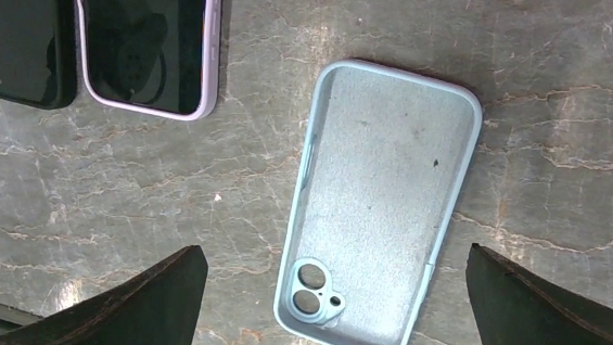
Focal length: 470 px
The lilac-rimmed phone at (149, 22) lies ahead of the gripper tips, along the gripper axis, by 0.132 metres.
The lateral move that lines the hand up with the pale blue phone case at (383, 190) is 0.024 metres to the right.
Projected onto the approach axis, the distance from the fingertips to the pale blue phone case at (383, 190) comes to 0.070 metres.
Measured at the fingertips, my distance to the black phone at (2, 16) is 0.239 metres.
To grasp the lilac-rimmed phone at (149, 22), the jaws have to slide left.
